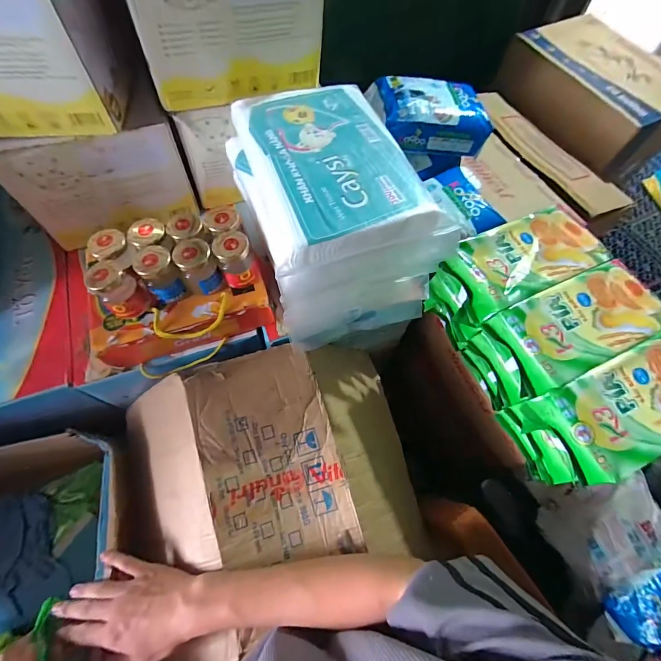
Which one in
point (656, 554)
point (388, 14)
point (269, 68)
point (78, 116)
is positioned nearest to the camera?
point (78, 116)

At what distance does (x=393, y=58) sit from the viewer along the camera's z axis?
3.493 ft

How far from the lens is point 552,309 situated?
43.6 cm

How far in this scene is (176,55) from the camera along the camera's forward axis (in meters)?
0.447

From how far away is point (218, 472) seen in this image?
1.560 feet

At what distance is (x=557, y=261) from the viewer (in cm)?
47.2

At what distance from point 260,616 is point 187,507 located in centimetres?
16.6

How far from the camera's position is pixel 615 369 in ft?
1.334

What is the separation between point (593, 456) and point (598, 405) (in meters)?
0.058

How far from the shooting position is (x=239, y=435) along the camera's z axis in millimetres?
493

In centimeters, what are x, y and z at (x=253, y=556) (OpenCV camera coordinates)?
(-10.2, 29.9, 45.8)

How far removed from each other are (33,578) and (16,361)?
1.401ft

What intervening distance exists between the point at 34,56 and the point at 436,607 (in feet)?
2.355

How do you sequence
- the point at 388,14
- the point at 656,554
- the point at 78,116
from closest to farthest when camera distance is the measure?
the point at 78,116 < the point at 656,554 < the point at 388,14

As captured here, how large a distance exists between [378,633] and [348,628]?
1.54 inches

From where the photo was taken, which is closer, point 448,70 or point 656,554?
point 656,554

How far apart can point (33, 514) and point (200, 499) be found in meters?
0.489

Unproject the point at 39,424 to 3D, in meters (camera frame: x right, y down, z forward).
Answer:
(-0.493, 0.159, 0.587)

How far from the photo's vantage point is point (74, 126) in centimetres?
46.9

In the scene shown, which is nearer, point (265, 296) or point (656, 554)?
point (265, 296)

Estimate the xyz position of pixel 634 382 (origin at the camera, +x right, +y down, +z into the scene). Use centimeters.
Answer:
(35.4, 6.0, 40.3)

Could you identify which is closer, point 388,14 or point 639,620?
point 639,620

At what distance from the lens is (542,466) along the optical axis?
1.528ft
